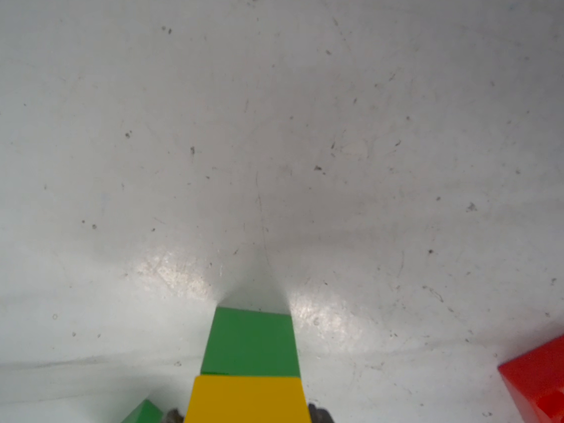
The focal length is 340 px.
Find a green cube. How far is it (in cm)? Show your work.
Pixel: (252, 347)
Edge pixels: (208, 340), (295, 345)
Size in the image = √((295 − 208)² + (345 − 340)²) = 87 px
True size ≈ 3.2 cm
Depth = focal length × true size ÷ size in the image = 340 × 3.2 ÷ 87 = 12.5 cm
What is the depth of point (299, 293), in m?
0.135
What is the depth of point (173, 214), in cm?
12.8
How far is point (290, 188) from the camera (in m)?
0.123
